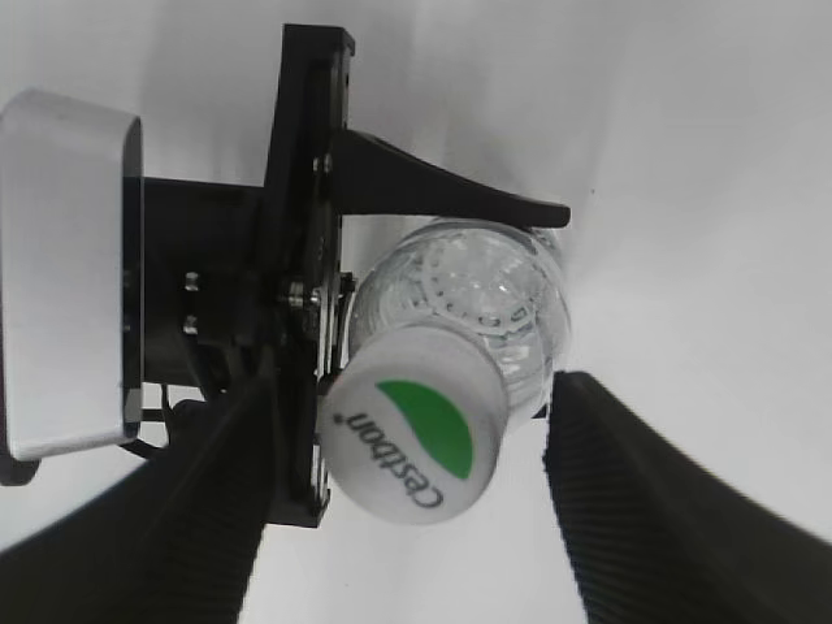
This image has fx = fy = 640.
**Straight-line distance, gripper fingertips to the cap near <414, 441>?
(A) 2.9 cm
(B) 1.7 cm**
(B) 1.7 cm

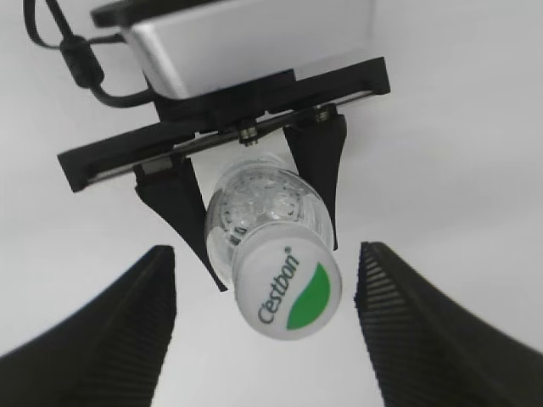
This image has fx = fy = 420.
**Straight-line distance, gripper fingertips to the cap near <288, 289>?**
0.7 cm.

